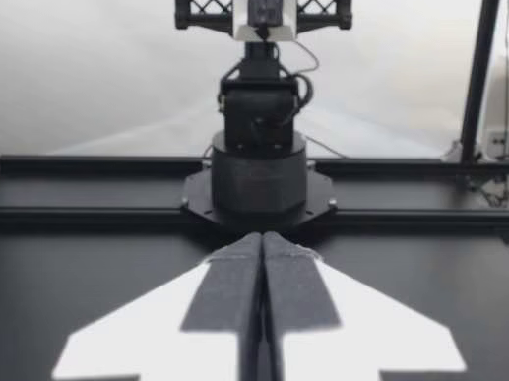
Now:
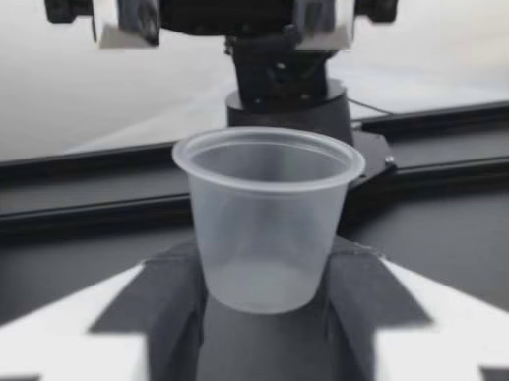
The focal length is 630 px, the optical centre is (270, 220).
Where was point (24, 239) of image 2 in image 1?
[38, 230]
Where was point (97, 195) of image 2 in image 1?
[96, 197]
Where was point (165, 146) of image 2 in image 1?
[150, 160]
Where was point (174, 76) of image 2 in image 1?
[164, 98]
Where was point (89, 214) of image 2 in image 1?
[93, 215]
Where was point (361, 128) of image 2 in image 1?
[315, 168]
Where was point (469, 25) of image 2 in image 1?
[410, 89]
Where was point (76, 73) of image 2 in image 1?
[81, 85]
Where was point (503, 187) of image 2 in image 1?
[413, 234]
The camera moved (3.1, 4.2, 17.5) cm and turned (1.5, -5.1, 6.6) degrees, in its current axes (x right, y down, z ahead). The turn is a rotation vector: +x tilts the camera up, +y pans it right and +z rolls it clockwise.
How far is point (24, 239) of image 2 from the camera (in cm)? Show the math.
In image 1: (38, 230)
Lens distortion: small
Corrected for the turn = (38, 230) rotated by (-1.5, 5.1, -6.6) degrees = (103, 269)
Shift in x = 103 − 24 = 79 px
Pixels from centre = 103 − 270 = -167 px
Depth = (focal length × move right − pixels from centre × move ahead) / shift = (630 × 3.1 − (-167) × 17.5) / 79 = (1953 − (-2922.5)) / 79 = 4875.5 / 79 = 61.7 cm
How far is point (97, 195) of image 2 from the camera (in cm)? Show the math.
In image 1: (96, 197)
Lens distortion: small
Corrected for the turn = (96, 197) rotated by (-1.5, 5.1, -6.6) degrees = (154, 230)
Shift in x = 154 − 97 = 57 px
Pixels from centre = 154 − 270 = -116 px
Depth = (focal length × move right − pixels from centre × move ahead) / shift = (630 × 3.1 − (-116) × 17.5) / 57 = (1953 − (-2030)) / 57 = 3983 / 57 = 69.9 cm
